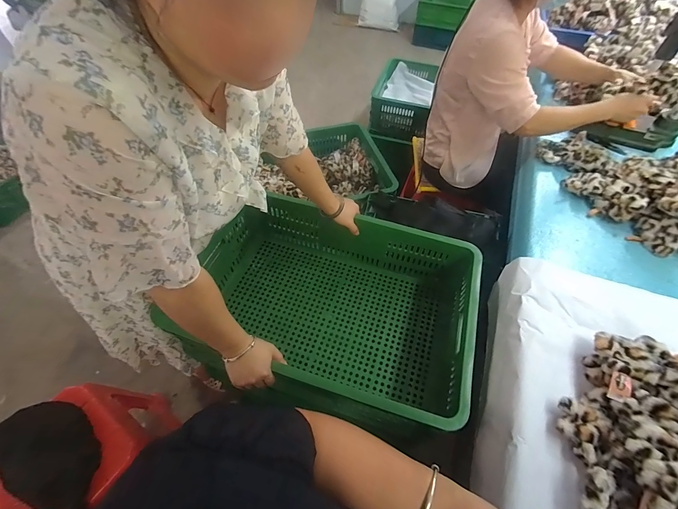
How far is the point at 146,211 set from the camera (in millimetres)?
352

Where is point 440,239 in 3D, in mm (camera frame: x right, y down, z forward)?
(247, -37, 774)

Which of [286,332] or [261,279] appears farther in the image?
[261,279]

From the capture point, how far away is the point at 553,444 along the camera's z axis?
459 mm

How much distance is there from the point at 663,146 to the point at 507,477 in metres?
1.047

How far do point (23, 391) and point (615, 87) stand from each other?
2.263 metres

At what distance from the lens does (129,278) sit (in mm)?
394

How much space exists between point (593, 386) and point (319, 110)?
246.3 cm

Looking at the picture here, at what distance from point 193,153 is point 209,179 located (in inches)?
1.83

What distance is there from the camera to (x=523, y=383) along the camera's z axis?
0.505m

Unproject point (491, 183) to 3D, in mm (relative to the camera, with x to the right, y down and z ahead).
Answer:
(544, -255, 1139)

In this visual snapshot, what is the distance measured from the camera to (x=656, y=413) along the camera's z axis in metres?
0.438

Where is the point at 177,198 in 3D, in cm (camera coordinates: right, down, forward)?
(-19.7, -6.8, 38.9)

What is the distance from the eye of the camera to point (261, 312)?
83.5cm

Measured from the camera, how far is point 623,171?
75.7 centimetres

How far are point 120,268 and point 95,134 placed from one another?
0.164 m

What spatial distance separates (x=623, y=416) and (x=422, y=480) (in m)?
0.306

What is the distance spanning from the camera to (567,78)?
1.021 metres

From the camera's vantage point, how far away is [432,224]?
0.851 meters

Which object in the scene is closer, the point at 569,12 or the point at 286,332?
the point at 286,332

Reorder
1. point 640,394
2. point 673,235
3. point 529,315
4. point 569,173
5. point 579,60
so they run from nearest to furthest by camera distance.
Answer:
point 640,394 → point 529,315 → point 673,235 → point 569,173 → point 579,60

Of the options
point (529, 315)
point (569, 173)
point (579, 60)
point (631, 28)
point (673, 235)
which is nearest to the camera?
point (529, 315)
